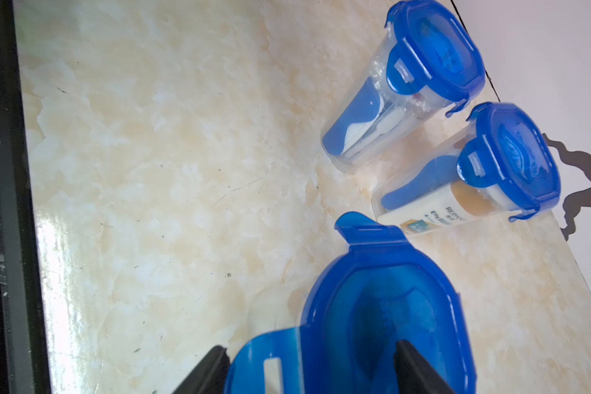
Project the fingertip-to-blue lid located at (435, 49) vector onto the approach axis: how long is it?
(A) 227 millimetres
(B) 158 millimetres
B

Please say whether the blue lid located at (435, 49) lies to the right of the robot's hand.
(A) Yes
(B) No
A

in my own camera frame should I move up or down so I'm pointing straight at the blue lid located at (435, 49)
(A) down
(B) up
B

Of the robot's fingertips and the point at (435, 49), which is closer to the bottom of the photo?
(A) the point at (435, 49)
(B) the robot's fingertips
B

